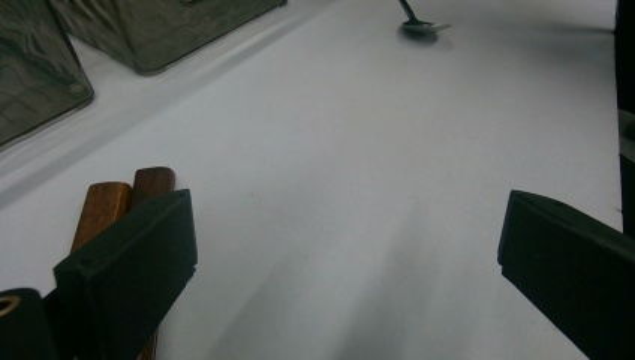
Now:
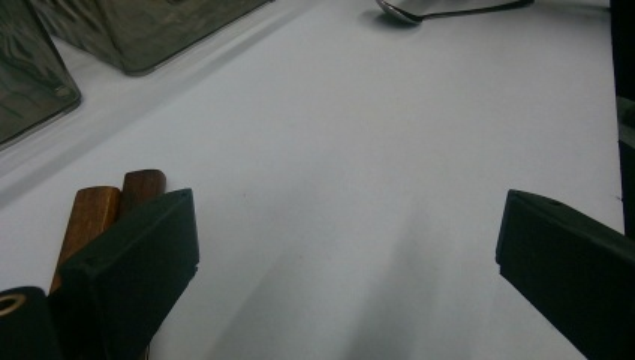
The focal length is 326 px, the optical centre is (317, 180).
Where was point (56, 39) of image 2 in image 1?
[71, 37]
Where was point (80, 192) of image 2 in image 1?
[91, 187]
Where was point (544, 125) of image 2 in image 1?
[546, 135]
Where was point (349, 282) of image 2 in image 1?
[352, 283]
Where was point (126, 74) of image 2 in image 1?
[138, 73]
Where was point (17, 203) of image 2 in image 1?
[30, 195]
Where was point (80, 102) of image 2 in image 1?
[92, 99]
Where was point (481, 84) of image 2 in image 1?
[485, 93]
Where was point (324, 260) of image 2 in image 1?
[327, 260]
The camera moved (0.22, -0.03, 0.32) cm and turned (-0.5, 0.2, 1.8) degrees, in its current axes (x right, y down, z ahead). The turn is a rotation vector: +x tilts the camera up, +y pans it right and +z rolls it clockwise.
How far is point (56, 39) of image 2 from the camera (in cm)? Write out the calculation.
Same point in image 1: (71, 37)
Lens distortion: small
With the camera's turn undone = (71, 37) rotated by (0.5, -0.2, -1.8) degrees = (64, 41)
Disparity in x = 64 - 56 = 8 px, too small to triangulate
Depth ≈ 20.8 cm
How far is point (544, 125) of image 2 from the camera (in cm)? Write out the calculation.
Same point in image 1: (546, 135)
Lens distortion: small
With the camera's turn undone = (546, 135) rotated by (0.5, -0.2, -1.8) degrees = (543, 125)
Disparity in x = 543 - 544 = -1 px, too small to triangulate
Depth ≈ 20.4 cm
